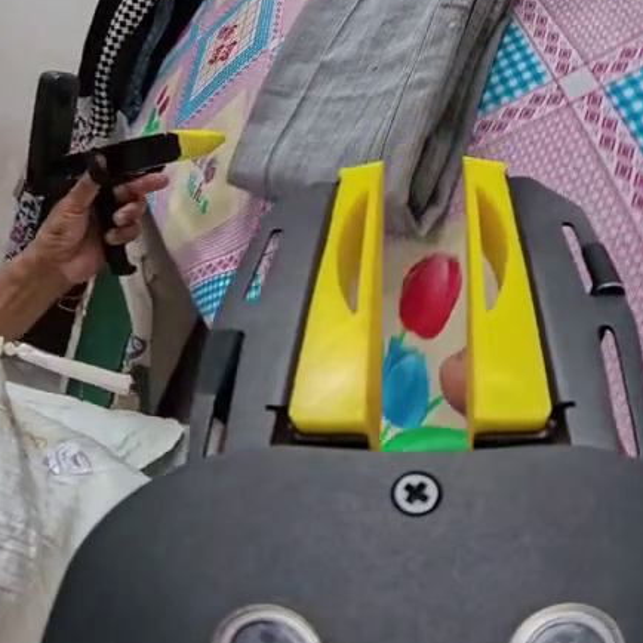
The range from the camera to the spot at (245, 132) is 14.0 in.
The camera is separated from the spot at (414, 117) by 7.6 in.
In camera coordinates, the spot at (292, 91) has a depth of 12.4 in.
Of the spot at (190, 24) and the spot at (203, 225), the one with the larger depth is the spot at (190, 24).
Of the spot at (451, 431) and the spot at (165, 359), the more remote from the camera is the spot at (165, 359).
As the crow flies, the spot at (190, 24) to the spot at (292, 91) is 27.8 in.
